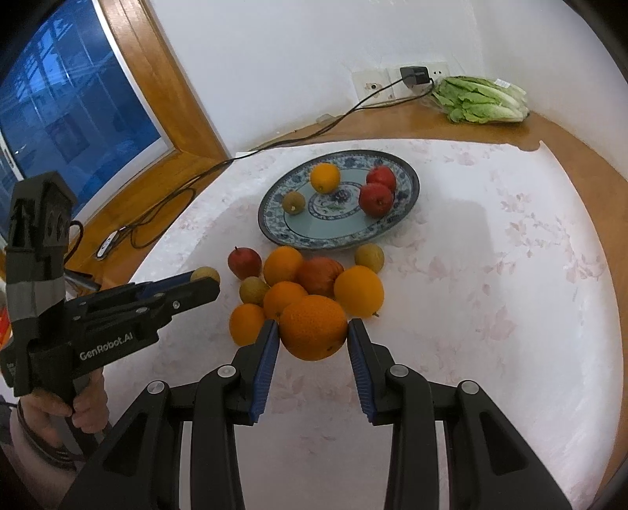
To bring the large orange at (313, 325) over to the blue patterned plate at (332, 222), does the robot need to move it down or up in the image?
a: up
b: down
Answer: a
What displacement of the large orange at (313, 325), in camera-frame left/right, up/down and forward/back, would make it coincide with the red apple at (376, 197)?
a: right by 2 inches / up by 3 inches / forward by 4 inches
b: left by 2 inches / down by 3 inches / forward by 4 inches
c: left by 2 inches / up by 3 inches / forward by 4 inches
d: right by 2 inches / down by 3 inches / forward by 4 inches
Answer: a
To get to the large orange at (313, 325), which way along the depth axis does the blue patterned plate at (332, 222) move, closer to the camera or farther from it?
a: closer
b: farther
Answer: a
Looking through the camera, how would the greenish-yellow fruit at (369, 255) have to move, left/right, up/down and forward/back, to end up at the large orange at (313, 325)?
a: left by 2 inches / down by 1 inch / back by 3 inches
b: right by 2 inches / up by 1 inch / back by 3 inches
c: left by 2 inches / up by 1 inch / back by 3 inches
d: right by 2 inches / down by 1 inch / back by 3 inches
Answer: a
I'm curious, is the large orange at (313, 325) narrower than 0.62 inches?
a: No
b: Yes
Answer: a
